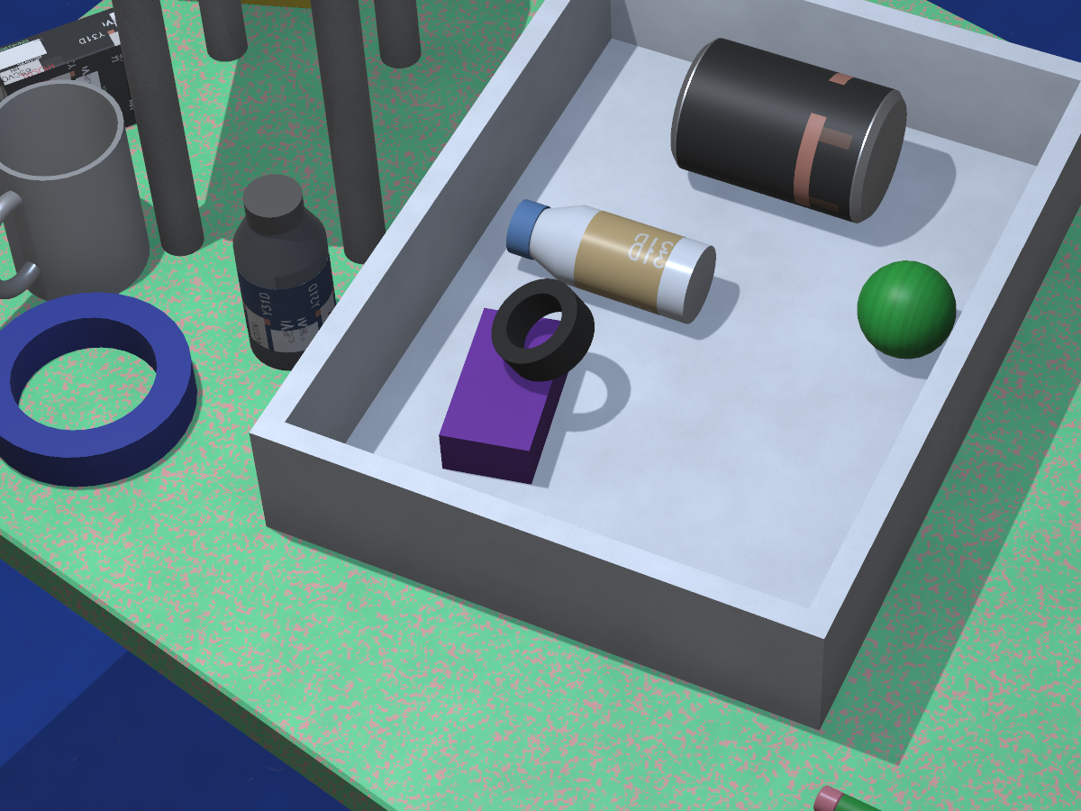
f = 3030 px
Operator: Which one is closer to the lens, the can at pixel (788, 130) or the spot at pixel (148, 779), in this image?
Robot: the can at pixel (788, 130)
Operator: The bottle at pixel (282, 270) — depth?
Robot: roughly 1.53 metres
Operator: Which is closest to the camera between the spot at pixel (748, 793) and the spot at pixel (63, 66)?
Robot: the spot at pixel (748, 793)
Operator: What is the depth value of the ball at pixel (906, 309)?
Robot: roughly 1.54 metres
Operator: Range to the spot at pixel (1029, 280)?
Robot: roughly 1.57 metres
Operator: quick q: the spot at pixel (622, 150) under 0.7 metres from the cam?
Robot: no
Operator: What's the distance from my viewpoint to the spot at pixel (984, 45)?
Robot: roughly 1.62 metres
